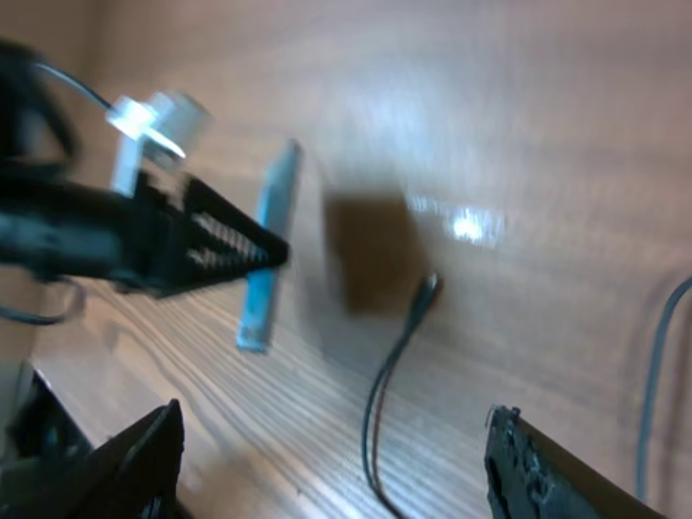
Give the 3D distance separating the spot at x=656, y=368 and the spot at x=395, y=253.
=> 0.171 meters.
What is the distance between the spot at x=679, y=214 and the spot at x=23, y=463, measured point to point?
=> 2.652 meters.
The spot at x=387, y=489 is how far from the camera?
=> 0.331 meters.
